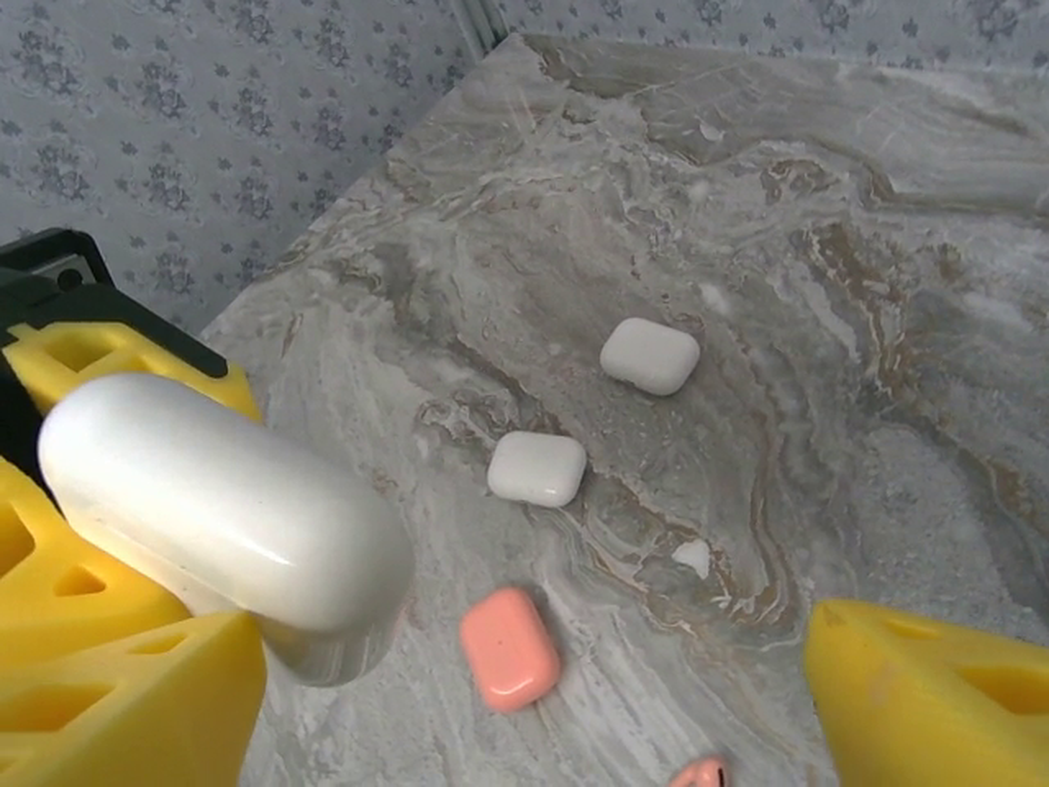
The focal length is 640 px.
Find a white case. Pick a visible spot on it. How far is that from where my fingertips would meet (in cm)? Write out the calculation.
Where the fingertips would meet: at (533, 636), depth ~ 9.3 cm
White case: at (538, 469), depth ~ 38.3 cm
Forward = object depth - fingertip depth = 38.3 - 9.3 = 29.0 cm
Right of the fingertips ~ 0.6 cm
Down from the fingertips ~ 1.0 cm
Straight-line distance = sqrt(forward**2 + right**2 + down**2) = sqrt(29.0**2 + 0.6**2 + 1.0**2) = 29.0 cm
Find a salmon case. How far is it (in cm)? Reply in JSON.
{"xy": [510, 646], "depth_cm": 32.9}
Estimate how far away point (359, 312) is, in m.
0.56
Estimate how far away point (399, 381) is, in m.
0.50
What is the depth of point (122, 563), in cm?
9.8
